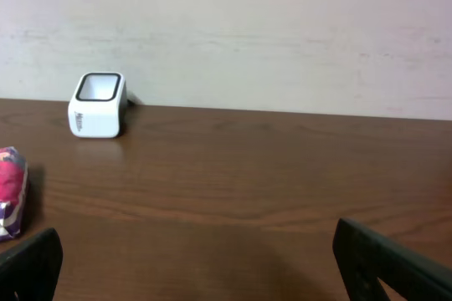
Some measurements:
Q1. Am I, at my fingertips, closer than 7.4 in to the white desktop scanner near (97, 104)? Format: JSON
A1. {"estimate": false}

